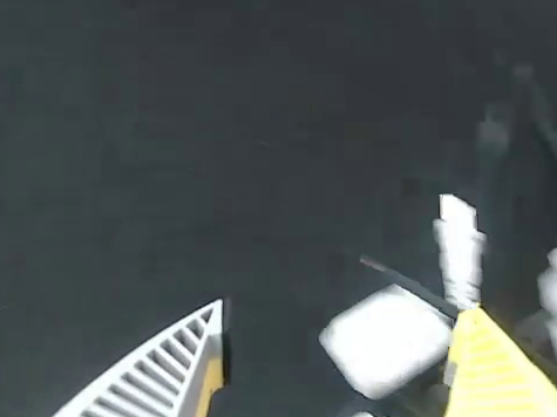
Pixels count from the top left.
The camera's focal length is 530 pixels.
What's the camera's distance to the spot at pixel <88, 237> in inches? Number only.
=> 10.2
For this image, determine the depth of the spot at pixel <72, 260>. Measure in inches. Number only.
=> 10.0
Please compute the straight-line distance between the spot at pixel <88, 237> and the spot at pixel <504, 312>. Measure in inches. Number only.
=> 8.1
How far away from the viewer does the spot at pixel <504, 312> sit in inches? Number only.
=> 10.3
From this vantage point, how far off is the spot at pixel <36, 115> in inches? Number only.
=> 11.2
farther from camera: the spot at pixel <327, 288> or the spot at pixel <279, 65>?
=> spot at pixel <279, 65>
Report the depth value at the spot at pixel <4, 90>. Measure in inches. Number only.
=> 11.4
